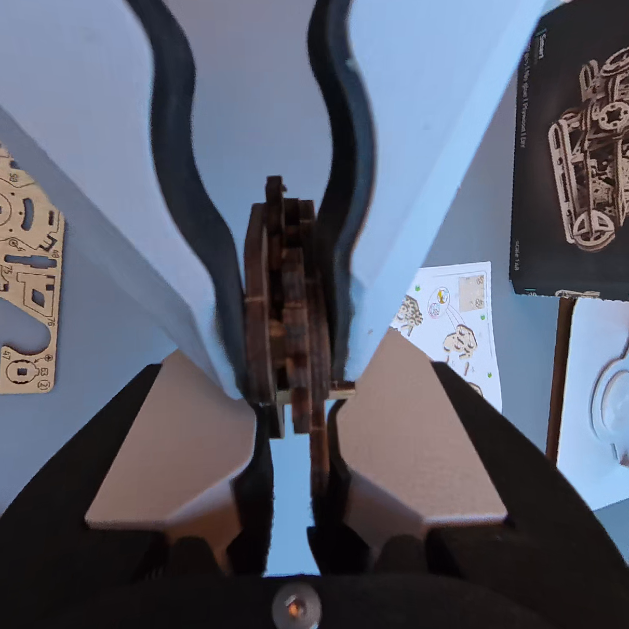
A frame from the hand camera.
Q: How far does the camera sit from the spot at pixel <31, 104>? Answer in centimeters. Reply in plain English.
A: The spot at pixel <31, 104> is at a depth of 3.9 centimetres.
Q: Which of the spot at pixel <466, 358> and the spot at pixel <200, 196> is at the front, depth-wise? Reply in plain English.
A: Looking at the spot at pixel <466, 358> and the spot at pixel <200, 196>, what sits nearer the lens is the spot at pixel <200, 196>.
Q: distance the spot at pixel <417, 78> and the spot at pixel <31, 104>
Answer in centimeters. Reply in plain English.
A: A straight line from the spot at pixel <417, 78> to the spot at pixel <31, 104> would be 3.8 centimetres long.
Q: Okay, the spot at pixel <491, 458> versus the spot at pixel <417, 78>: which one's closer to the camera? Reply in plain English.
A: The spot at pixel <491, 458> and the spot at pixel <417, 78> differ in depth, and the closer of them is the spot at pixel <417, 78>.
